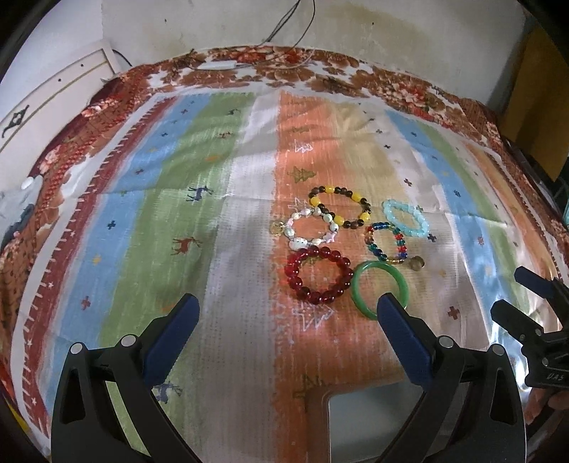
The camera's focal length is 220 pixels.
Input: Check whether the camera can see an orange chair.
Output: No.
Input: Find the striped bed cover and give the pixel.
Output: x=231, y=221
